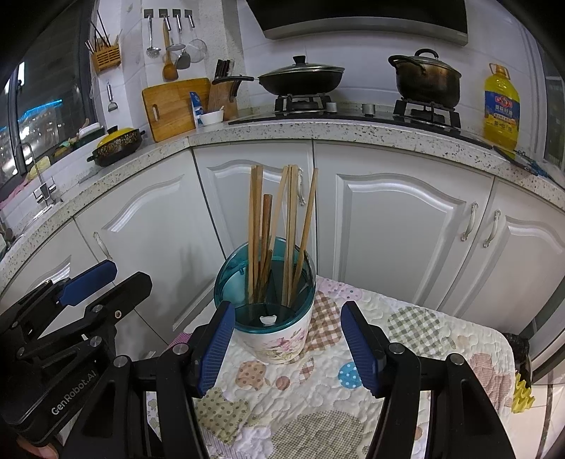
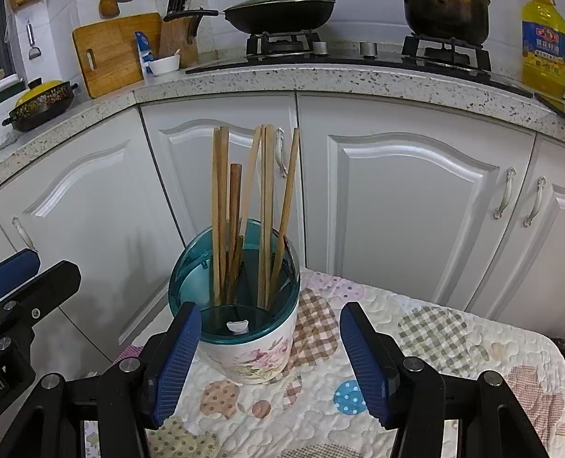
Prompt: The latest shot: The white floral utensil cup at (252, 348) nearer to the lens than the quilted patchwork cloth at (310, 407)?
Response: Yes

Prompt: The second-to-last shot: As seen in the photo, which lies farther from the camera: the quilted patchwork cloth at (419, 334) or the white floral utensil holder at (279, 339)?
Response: quilted patchwork cloth

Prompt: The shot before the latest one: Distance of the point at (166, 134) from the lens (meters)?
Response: 0.781

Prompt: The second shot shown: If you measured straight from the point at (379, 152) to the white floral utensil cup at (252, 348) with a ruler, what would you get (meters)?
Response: 0.409

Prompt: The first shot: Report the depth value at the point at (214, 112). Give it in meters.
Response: 0.868

